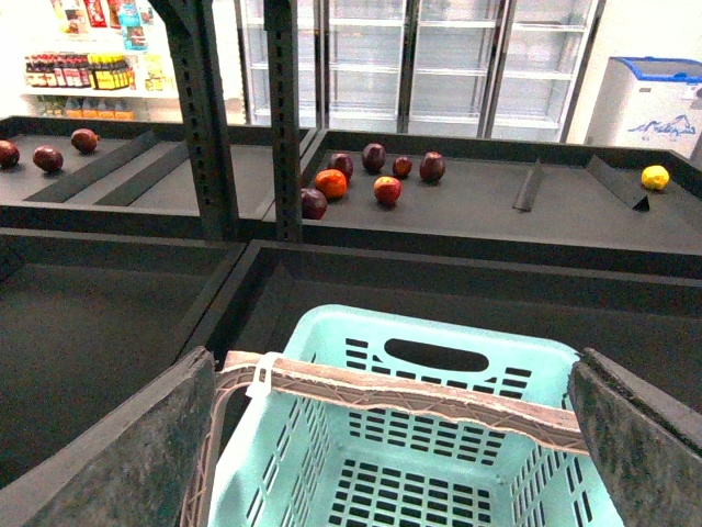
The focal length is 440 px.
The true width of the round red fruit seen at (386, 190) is 0.075 metres.
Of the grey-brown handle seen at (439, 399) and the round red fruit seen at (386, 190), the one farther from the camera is the round red fruit.
